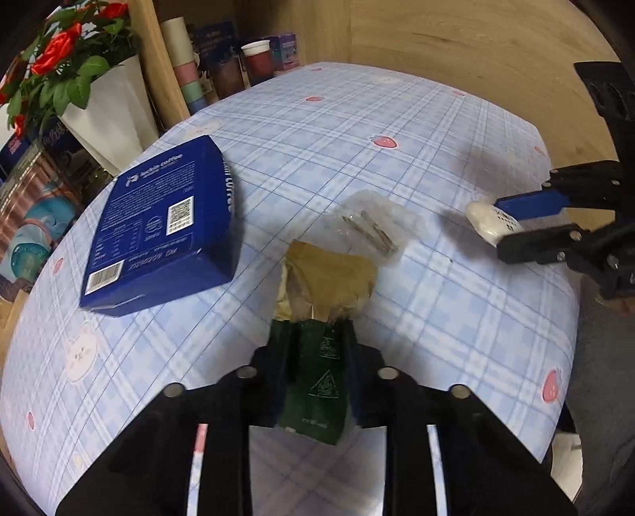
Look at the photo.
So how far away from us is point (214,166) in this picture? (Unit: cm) 16.9 centimeters.
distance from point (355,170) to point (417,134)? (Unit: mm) Straight line: 113 millimeters.
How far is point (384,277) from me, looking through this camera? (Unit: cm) Somewhere near 15.0 centimeters.
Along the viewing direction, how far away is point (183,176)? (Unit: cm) Roughly 16.2 centimeters from the viewpoint.
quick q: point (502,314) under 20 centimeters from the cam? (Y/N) Y
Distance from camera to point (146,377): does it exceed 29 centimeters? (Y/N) N
